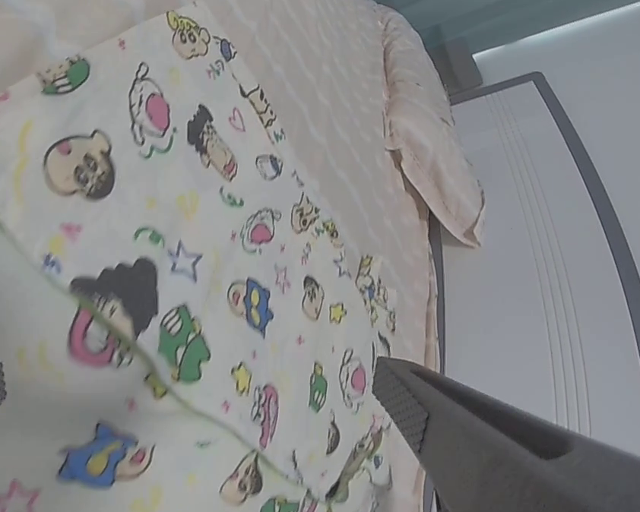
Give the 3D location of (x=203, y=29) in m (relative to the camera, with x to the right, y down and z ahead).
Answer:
(-0.088, -0.187, 0.280)

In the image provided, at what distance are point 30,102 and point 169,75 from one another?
117 mm

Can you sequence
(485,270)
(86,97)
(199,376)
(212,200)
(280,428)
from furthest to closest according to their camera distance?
(485,270)
(280,428)
(212,200)
(199,376)
(86,97)

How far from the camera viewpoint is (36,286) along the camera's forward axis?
14.2 cm

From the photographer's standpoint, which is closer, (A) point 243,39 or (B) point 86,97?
(B) point 86,97

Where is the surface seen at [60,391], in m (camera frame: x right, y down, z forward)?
(-0.109, 0.066, 0.148)

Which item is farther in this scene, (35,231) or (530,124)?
(530,124)

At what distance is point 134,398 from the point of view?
0.614 ft

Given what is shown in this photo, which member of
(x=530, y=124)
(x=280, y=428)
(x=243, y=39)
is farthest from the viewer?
(x=530, y=124)

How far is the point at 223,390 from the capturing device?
25.1 centimetres

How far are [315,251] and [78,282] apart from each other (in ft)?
0.87

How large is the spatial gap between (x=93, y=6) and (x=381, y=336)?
1.605 ft

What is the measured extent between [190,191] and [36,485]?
0.631ft

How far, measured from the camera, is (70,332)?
0.15 meters

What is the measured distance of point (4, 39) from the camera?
0.13 metres

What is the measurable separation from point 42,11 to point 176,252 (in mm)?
166

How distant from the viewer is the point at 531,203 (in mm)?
991

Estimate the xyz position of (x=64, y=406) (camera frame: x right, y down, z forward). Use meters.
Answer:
(-0.108, 0.074, 0.150)

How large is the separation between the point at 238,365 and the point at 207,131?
0.17 metres

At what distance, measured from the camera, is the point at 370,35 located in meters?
0.92

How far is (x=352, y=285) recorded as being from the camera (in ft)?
1.53

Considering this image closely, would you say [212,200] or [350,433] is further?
[350,433]

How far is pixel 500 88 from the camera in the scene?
50.69 inches
